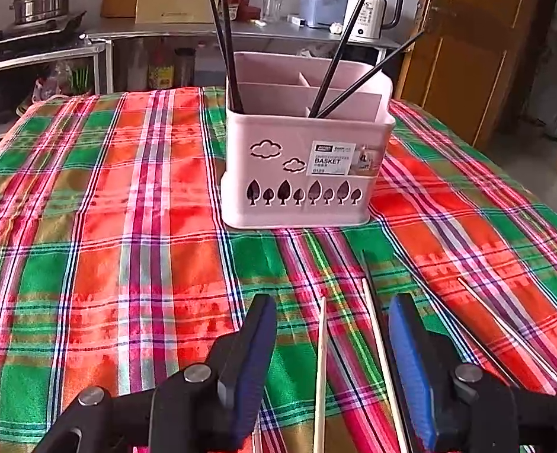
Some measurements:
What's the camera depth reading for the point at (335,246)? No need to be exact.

0.33 m.

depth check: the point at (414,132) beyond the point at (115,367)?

Yes.

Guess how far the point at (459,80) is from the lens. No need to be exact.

1.45 m.

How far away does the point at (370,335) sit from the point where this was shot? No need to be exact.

0.25 m.

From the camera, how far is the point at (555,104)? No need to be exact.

2.87 m.

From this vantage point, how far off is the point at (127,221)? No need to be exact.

0.32 m.

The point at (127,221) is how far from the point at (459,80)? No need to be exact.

1.64 m.

